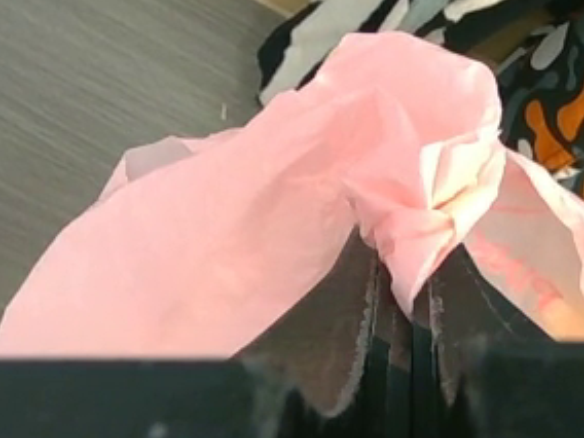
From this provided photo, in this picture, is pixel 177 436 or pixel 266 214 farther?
pixel 266 214

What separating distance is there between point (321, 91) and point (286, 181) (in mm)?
19

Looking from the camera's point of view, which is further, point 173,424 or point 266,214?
point 266,214

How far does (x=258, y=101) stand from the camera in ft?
1.70

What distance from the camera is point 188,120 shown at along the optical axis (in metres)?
0.50

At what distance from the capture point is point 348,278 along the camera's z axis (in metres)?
0.11

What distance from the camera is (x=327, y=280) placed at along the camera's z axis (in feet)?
0.36

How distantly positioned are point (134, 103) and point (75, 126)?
0.118 ft

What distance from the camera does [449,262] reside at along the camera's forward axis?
116 mm

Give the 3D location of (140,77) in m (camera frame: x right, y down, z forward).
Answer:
(-0.088, -0.085, 0.493)

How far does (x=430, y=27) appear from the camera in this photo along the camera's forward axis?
0.37 meters

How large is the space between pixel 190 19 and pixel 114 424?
0.50 m

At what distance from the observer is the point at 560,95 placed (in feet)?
1.27

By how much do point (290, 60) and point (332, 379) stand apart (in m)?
0.39

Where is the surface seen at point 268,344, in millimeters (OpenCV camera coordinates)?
(-2, 13, 91)

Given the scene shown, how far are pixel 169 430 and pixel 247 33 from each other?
0.51 metres

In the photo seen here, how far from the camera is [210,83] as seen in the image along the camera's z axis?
50.8cm

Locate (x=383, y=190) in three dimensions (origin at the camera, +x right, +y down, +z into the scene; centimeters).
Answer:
(1.5, -0.5, 12.8)

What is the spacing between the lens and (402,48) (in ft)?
0.49
